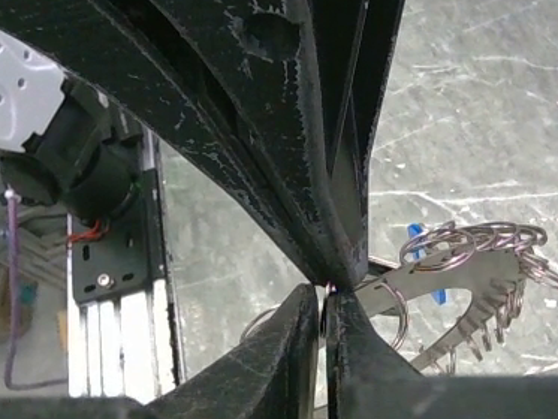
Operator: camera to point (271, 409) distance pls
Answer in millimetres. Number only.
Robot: 74
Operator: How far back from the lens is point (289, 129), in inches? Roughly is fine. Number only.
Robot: 4
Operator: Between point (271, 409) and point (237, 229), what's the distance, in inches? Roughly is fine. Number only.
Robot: 17
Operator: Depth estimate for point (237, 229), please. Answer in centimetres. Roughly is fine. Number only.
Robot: 51
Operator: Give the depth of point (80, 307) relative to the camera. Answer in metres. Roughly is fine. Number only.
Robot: 0.52
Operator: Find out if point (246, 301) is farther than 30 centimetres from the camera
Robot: yes
